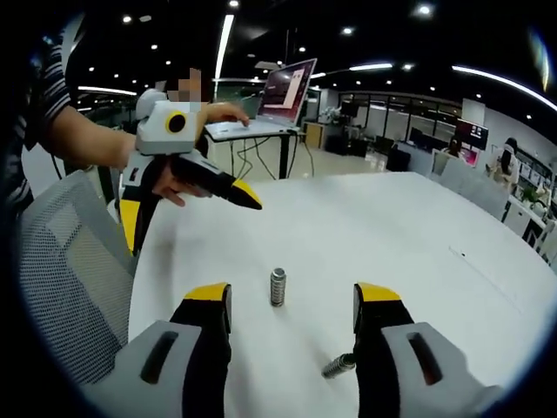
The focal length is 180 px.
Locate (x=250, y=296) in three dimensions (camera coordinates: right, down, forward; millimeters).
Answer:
(-43, 110, 202)

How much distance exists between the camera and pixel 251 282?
0.222 meters

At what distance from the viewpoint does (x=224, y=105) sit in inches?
17.43

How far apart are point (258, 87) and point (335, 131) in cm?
273.3

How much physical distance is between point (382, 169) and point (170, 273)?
486.7 cm

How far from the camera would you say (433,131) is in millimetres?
3466

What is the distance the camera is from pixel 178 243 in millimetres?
271

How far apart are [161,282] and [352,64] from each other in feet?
18.788

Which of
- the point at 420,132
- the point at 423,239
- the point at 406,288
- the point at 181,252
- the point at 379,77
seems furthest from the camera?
the point at 379,77

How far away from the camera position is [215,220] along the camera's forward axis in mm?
342

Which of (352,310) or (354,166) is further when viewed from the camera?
(354,166)

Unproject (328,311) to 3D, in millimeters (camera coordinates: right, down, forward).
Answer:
(51, 124, 188)

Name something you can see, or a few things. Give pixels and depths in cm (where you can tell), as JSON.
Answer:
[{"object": "laptop", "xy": [282, 91], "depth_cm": 58.2}, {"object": "mesh chair", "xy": [62, 287]}]

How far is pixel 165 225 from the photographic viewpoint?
30.9cm

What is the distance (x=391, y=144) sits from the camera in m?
4.401

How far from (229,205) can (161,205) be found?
17.8cm

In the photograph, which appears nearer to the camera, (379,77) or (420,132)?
(420,132)

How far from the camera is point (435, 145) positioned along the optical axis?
11.014 ft
